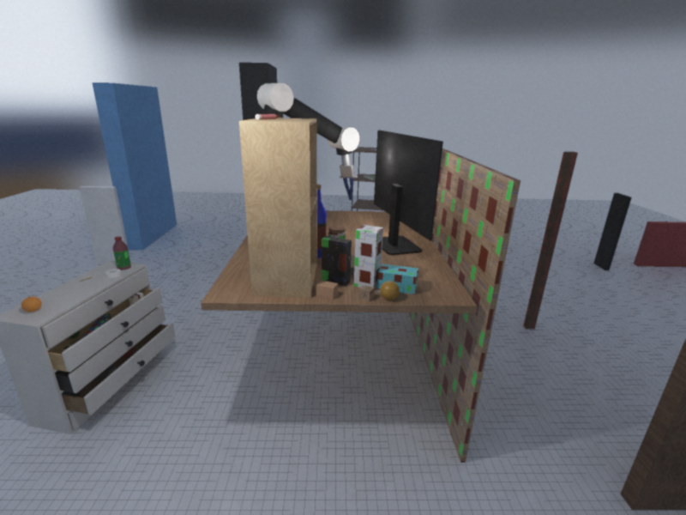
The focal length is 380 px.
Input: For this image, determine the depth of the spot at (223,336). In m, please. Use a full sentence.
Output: The spot at (223,336) appears at a camera distance of 2.26 m.
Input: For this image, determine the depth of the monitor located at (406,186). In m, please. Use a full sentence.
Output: The monitor located at (406,186) appears at a camera distance of 1.60 m.
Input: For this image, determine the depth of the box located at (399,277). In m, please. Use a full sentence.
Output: The box located at (399,277) appears at a camera distance of 1.30 m.
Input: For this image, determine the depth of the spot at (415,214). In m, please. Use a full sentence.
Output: The spot at (415,214) appears at a camera distance of 1.55 m.
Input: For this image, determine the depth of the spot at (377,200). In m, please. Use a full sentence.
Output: The spot at (377,200) appears at a camera distance of 1.92 m.
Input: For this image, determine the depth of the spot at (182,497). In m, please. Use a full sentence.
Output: The spot at (182,497) appears at a camera distance of 1.34 m.
